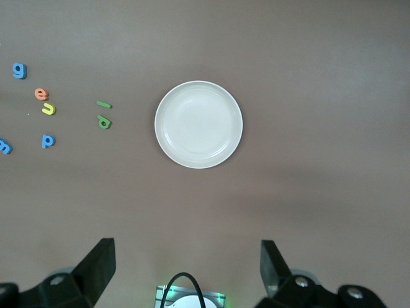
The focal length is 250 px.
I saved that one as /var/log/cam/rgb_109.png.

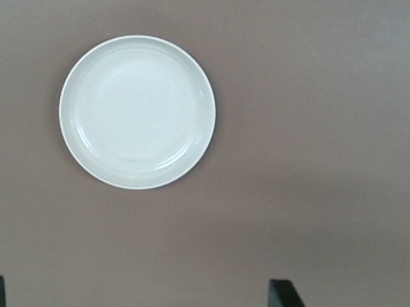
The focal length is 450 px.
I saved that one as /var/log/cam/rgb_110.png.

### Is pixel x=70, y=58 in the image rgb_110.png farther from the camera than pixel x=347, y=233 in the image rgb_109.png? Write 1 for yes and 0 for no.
0

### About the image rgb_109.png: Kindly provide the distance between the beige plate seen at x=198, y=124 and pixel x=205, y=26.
21.2 cm.

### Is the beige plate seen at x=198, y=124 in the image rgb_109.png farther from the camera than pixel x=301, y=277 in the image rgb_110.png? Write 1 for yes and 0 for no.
0

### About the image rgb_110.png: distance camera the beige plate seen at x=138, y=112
58.1 cm.

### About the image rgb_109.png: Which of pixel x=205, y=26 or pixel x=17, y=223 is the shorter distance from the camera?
Pixel x=205, y=26.

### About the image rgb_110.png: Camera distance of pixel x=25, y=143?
58.0 cm.

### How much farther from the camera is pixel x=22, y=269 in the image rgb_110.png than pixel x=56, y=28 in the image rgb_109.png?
8.6 cm.

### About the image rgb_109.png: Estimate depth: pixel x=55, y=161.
60.9 cm.

